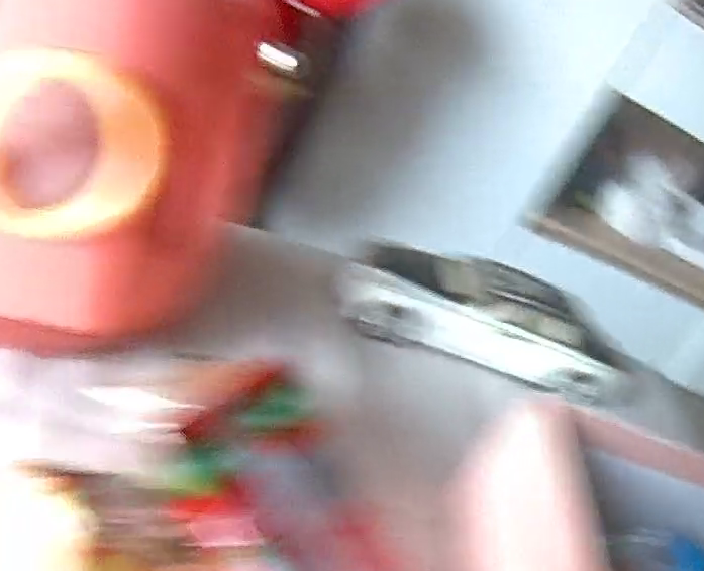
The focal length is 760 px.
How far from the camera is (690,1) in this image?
1.288 meters

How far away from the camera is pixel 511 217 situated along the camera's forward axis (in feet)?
4.899

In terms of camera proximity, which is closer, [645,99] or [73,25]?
[73,25]

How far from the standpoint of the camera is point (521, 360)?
380 mm

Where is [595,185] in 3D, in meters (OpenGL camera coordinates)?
(0.533, 0.236, -1.632)

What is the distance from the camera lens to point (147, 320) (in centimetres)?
27.8

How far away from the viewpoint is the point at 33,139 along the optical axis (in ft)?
0.700

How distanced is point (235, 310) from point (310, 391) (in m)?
0.052

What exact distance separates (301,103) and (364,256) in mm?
1078

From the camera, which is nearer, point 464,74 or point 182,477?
point 182,477

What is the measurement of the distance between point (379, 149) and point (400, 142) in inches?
1.62

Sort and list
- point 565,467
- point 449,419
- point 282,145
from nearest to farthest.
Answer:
point 565,467, point 449,419, point 282,145

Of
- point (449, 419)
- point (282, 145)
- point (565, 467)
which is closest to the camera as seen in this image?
point (565, 467)

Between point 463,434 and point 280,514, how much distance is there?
15.6 cm

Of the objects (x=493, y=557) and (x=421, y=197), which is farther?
(x=421, y=197)

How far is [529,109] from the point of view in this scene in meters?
1.368

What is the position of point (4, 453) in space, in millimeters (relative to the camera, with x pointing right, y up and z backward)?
(-115, -48, -224)

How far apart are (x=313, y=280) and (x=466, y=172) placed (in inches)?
43.57

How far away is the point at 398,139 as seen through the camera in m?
1.403

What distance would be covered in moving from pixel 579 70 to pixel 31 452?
1.293 m

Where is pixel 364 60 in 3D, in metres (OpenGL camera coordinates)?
(0.009, 0.405, -1.322)

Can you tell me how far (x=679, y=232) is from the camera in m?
1.733

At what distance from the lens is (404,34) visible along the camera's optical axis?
129.6cm
